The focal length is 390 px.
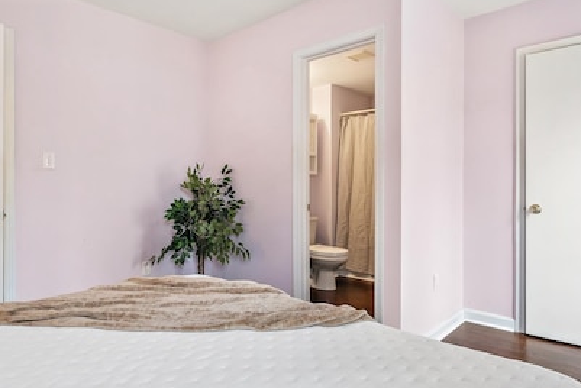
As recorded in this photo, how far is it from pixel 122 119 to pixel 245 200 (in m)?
1.21

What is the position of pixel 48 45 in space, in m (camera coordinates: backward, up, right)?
(-2.64, 1.04, -1.69)

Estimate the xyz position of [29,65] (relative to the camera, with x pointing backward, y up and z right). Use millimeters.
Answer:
(-2540, 865, -1761)

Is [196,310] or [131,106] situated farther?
[131,106]

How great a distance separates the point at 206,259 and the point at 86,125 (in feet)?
5.10

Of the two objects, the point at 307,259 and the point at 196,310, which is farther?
the point at 307,259

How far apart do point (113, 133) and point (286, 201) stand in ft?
4.79

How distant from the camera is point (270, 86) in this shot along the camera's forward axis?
126 inches

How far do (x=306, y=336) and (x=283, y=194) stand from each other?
6.29 ft

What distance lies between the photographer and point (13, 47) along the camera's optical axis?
246 centimetres

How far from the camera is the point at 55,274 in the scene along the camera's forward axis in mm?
2680

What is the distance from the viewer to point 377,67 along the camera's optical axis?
257cm

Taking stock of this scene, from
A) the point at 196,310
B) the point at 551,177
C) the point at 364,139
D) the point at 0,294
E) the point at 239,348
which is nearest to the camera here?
the point at 239,348

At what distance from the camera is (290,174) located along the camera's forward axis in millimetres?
3105

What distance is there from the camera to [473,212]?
327cm

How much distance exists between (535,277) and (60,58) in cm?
376

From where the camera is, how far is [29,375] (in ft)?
3.21

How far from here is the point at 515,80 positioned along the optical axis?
3.06m

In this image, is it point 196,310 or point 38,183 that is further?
point 38,183

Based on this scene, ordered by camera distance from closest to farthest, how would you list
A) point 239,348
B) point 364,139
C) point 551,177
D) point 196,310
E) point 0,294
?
point 239,348 → point 196,310 → point 0,294 → point 551,177 → point 364,139

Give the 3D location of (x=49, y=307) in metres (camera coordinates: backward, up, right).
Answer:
(-1.49, -0.44, -0.94)

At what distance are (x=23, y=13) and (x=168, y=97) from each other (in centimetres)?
119

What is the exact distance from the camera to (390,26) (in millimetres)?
2491
